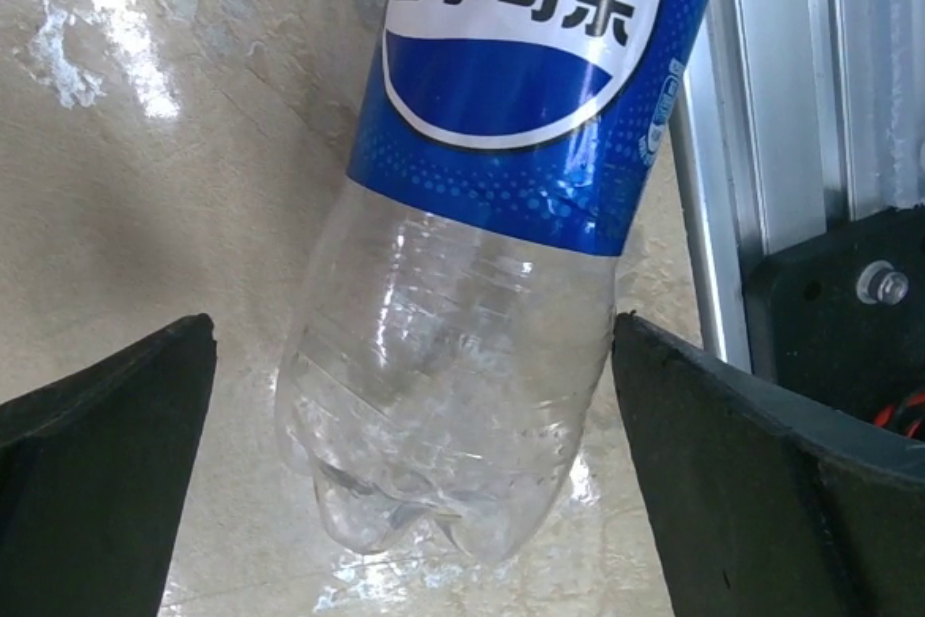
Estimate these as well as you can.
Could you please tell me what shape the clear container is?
It is roughly cylindrical, with a lobed base.
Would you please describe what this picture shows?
A clear plastic bottle with a blue label lies on a shiny beige surface between two dark gripper fingers, with a metal frame on the right.
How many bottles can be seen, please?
Just one.
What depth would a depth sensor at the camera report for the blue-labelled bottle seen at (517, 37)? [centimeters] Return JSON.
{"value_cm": 10.4}
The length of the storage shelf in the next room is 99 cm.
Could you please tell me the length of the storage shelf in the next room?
99 cm.
